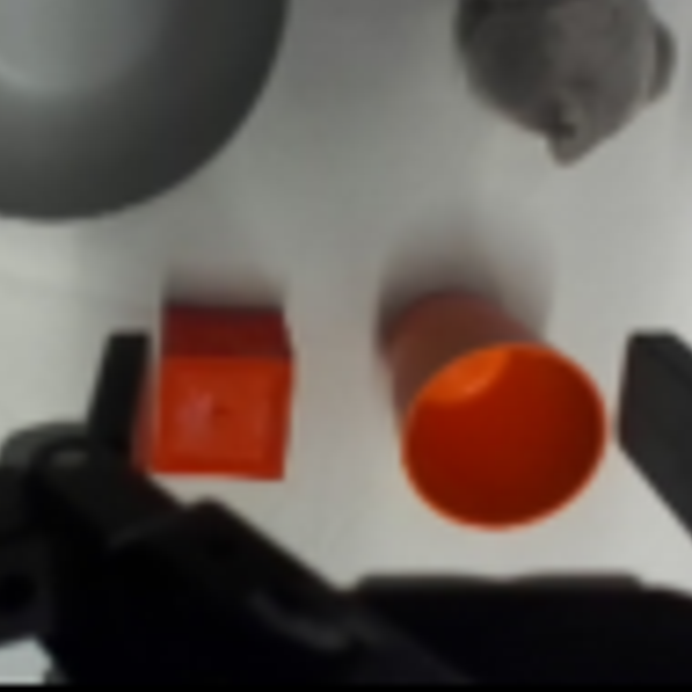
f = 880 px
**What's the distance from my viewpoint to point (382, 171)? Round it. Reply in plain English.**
Its depth is about 15 in.

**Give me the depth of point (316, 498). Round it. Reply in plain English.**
Point (316, 498) sits about 18 in away.

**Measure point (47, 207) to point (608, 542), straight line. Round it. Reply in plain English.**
Roughly 13 in.

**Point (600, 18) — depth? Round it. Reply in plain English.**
Its depth is about 13 in.

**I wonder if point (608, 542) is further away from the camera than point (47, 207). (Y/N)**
Y

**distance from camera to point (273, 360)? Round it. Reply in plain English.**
14 in or so.

